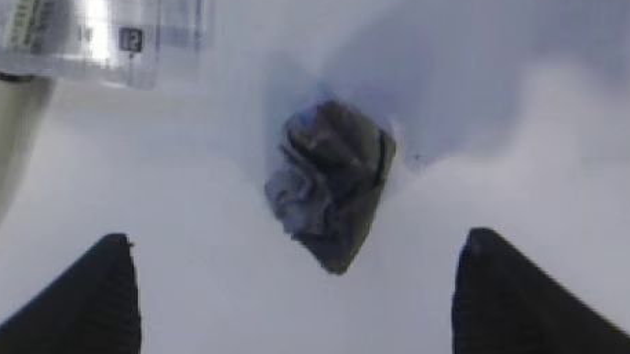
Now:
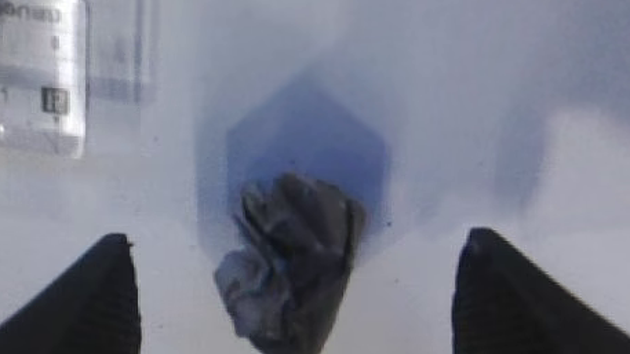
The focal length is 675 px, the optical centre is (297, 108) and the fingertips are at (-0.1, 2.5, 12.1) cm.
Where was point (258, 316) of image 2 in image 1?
[303, 217]
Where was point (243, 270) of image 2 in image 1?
[289, 184]
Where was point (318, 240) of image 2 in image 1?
[355, 155]
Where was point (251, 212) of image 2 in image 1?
[296, 139]
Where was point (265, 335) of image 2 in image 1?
[309, 231]
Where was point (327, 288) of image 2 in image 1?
[363, 196]
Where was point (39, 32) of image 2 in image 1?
out of view
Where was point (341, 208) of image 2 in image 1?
[374, 133]
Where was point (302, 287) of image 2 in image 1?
[341, 196]
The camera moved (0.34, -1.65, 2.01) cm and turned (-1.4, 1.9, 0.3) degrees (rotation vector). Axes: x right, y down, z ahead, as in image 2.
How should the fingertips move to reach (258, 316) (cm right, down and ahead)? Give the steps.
In image 1: (303, 217)
Lens distortion: small
Corrected for the turn = (303, 217) rotated by (1.4, -1.9, -0.3) degrees = (281, 200)
Disparity in y = 200 - 316 = -116 px
Pixels from centre = 200 - 108 = 92 px
Depth = (focal length * move down - pixels from centre * move ahead) / disparity = (675 * (-1.65) - 92 * 2.01) / (-116) = (-1113.75 - 184.92) / (-116) = -1298.67 / (-116) = 11.2 cm
Right of the camera = (x - centre x) * depth / focal length = (258 - 297) * 11.2 / 675 = -0.6 cm
Down from the camera = (y - centre y) * depth / focal length = (316 - 108) * 11.2 / 675 = 3.5 cm
Offset = (right, down, depth) - fingertips = (-0.6, 3.5, 11.2) - (-0.1, 2.5, 12.1) = (-0.5, 1.0, -0.9) cm
Between the fingers? yes
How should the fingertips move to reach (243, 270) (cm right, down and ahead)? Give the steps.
In image 1: (289, 184)
Lens distortion: small
Corrected for the turn = (289, 184) rotated by (1.4, -1.9, -0.3) degrees = (267, 168)
Disparity in y = 168 - 270 = -102 px
Pixels from centre = 168 - 108 = 60 px
Depth = (focal length * move down - pixels from centre * move ahead) / disparity = (675 * (-1.65) - 60 * 2.01) / (-102) = (-1113.75 - 120.6) / (-102) = -1234.35 / (-102) = 12.1 cm
Right of the camera = (x - centre x) * depth / focal length = (243 - 297) * 12.1 / 675 = -1.0 cm
Down from the camera = (y - centre y) * depth / focal length = (270 - 108) * 12.1 / 675 = 2.9 cm
Offset = (right, down, depth) - fingertips = (-1.0, 2.9, 12.1) - (-0.1, 2.5, 12.1) = (-0.9, 0.4, 0.0) cm
Between the fingers? yes
